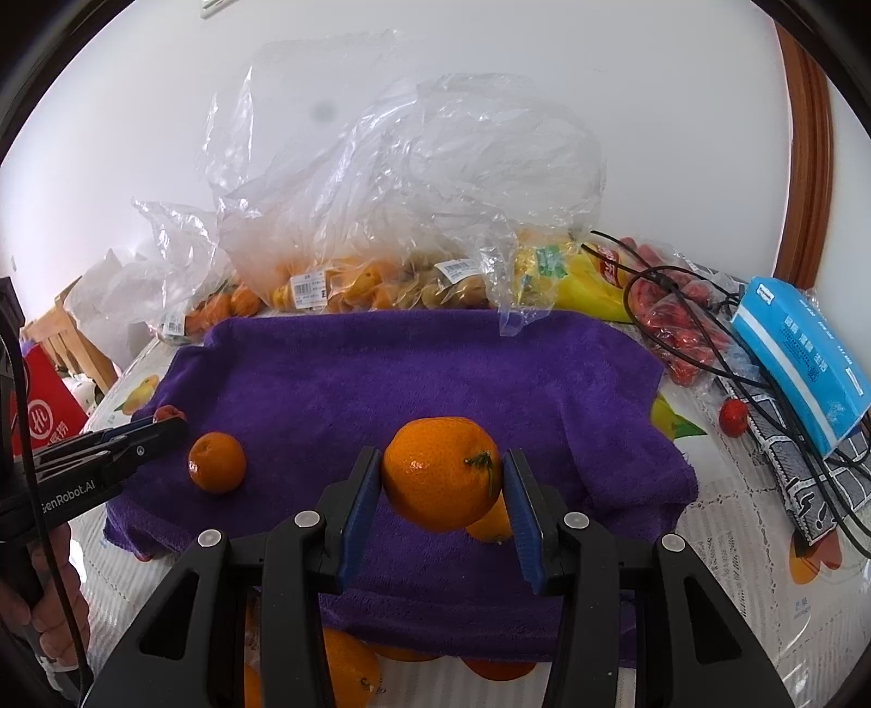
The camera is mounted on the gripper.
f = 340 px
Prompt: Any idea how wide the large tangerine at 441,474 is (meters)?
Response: Close to 0.039 meters.

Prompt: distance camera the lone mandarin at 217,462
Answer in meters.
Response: I'd say 0.165 meters.

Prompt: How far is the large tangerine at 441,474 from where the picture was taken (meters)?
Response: Maybe 0.093 meters.

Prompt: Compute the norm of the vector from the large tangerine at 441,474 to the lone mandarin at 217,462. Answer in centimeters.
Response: Somewhere around 15.6 centimeters.

